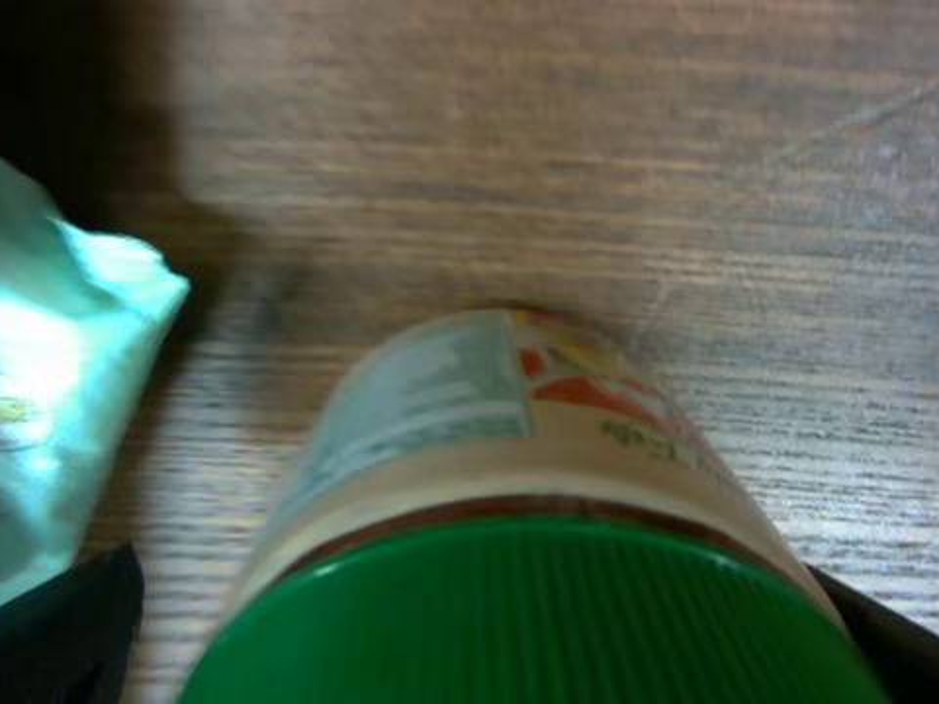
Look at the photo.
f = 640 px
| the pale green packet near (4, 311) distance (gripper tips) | 2.8 in |
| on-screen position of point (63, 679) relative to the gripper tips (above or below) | below |
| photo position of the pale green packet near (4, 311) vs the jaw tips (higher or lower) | higher |
